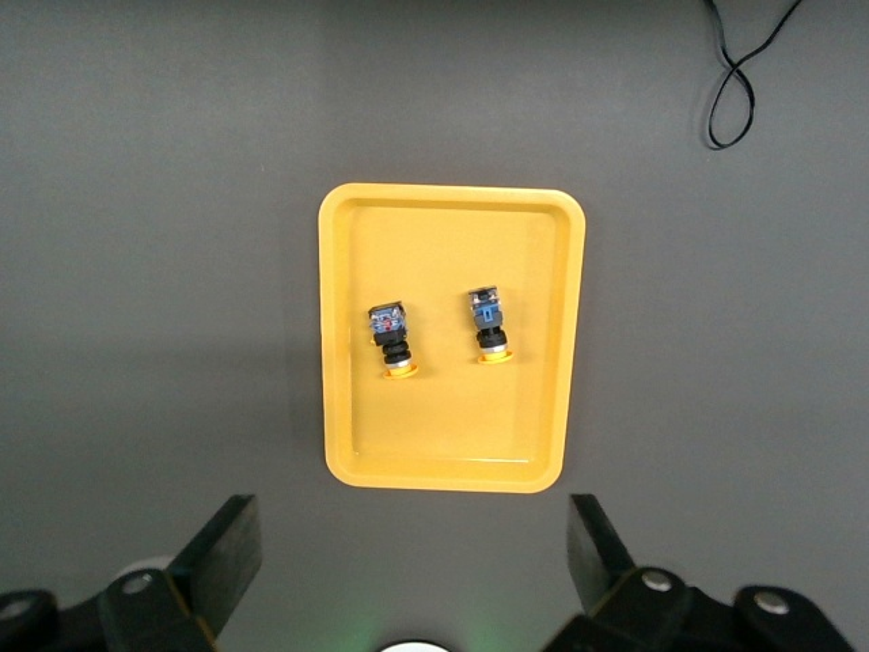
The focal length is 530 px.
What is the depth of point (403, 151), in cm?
53.3
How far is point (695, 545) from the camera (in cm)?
63.6
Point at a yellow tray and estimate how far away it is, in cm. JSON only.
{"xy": [466, 427], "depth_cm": 60.6}
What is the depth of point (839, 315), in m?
0.561
